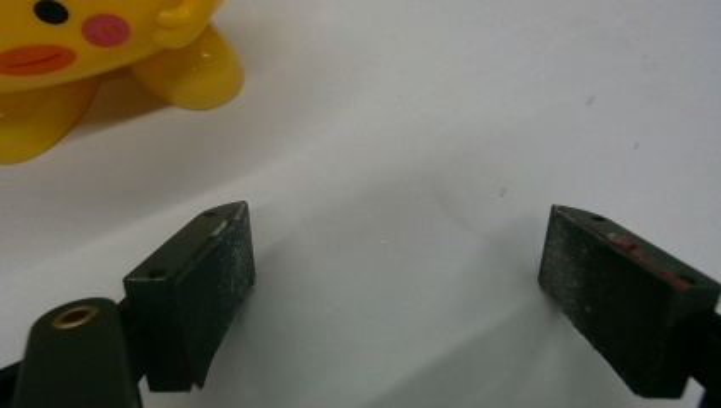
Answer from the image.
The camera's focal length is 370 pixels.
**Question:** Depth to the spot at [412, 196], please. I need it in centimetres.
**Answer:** Around 11.2 centimeters.

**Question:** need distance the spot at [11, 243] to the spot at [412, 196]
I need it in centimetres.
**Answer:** Around 11.7 centimeters.

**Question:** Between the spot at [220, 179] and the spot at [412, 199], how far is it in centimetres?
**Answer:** Around 6.0 centimeters.

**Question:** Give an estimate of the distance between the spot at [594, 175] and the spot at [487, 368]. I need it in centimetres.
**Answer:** Around 7.0 centimeters.

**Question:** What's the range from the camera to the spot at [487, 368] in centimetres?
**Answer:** Around 9.0 centimeters.

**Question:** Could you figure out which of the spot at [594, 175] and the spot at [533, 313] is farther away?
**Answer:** The spot at [594, 175].

